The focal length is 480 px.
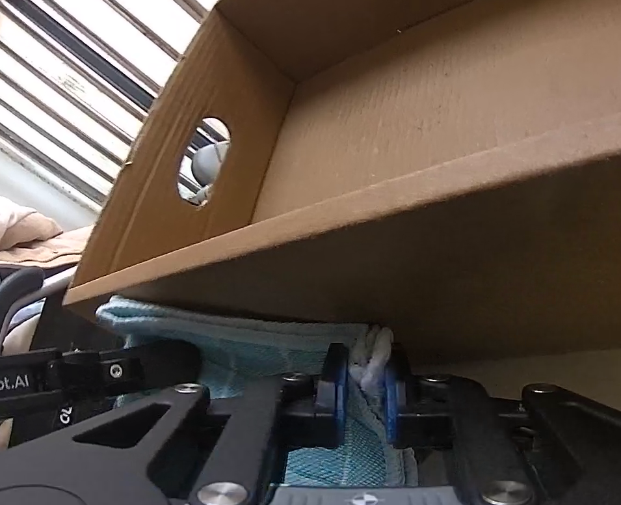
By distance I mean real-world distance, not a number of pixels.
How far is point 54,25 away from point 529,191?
1030 millimetres

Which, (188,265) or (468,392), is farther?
(188,265)

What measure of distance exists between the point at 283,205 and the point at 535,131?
179mm

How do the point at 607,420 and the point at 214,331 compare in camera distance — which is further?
the point at 214,331

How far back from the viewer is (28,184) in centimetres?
135.6

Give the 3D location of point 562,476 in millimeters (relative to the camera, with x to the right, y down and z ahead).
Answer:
(37, 34, 61)

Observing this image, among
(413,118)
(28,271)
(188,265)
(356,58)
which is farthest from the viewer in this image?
(28,271)

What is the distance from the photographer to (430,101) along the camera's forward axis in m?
0.28

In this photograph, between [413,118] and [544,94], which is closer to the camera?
[544,94]

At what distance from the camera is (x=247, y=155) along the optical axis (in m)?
0.36

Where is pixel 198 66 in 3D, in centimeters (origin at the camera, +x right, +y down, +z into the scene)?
(-8.6, -13.8, 34.0)

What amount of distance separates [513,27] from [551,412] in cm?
26.3

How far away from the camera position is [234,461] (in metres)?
0.07

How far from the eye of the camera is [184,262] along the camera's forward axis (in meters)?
0.16

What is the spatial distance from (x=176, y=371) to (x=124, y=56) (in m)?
0.86

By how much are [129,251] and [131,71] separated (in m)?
0.77

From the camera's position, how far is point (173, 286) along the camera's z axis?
0.550 feet

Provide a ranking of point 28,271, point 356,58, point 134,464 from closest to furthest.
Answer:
point 134,464, point 356,58, point 28,271

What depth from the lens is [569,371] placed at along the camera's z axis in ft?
0.52

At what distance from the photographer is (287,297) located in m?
0.15

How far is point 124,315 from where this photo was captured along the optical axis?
181 mm

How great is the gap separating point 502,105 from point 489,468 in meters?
0.22

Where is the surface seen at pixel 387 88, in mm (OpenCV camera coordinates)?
(52, -112, 317)
